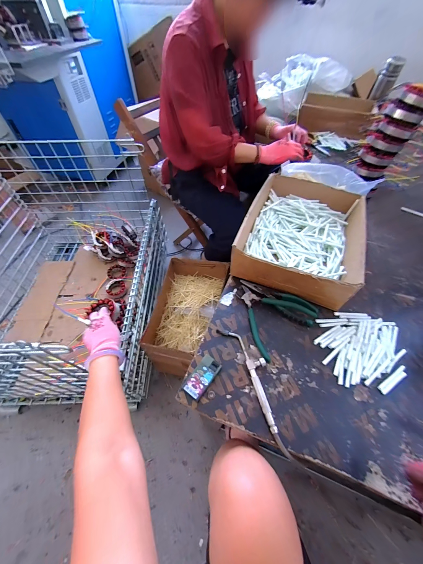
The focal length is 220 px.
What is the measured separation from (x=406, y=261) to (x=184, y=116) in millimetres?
734

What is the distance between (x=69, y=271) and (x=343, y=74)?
63.87 inches

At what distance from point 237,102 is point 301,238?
599mm

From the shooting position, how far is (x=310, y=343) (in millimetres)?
404

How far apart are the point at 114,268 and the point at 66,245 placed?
0.374m

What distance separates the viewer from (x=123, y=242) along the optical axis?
1068mm

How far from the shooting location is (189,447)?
768 mm

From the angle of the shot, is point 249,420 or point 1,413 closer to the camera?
point 249,420

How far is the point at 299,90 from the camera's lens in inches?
41.15

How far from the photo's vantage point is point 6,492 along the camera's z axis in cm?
72.5

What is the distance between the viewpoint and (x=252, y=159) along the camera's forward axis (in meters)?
0.714

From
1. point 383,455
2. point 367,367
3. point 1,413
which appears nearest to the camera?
point 383,455

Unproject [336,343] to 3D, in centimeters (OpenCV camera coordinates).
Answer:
(22.8, 11.1, 39.8)

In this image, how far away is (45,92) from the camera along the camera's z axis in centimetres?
113.9

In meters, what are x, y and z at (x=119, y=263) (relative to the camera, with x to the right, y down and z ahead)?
(-0.438, -0.090, 1.033)

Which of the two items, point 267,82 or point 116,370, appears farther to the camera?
point 267,82

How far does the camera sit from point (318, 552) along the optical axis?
0.616 meters

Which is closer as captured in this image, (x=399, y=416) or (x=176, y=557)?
(x=399, y=416)

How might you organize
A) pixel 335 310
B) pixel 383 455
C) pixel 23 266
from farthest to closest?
pixel 23 266 → pixel 335 310 → pixel 383 455

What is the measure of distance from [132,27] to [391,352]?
2.183 meters

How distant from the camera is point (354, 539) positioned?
2.077ft

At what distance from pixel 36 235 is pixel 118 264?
0.415m

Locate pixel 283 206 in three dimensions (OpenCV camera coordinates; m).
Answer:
(0.194, -0.203, 0.589)
